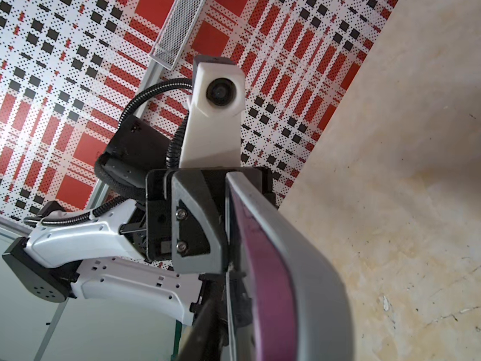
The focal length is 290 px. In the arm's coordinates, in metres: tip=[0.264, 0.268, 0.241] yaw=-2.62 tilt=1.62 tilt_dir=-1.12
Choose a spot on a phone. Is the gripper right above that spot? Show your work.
Phone: pixel (306, 293)
Where the gripper would land: below the picture
Error right in the picture ≈ 0.038 m
Error up in the picture ≈ -0.026 m (measured in the arm's xy plane; from this camera angle, the point appears above the landing spot)
Picture right, in the arm's axes = (cos(yaw), sin(yaw)) = (cos(-2.62), sin(-2.62)) = (-0.867, -0.498)
Picture up, in the arm's axes = (-sin(yaw), cos(yaw)) = (0.498, -0.867)
Move = error right × picture right + error up × picture up = 0.038 × (-0.867, -0.498) + (-0.026) × (0.498, -0.867) = (-0.046, 0.004) m
Target = tip + move = (0.264, 0.268) + (-0.046, 0.004) = (0.218, 0.272) m
Distance to move = √((-0.046)² + 0.004²) = 0.046 m
Lined up (within 0.02 m)? 0.046 ≥ 0.02, so no
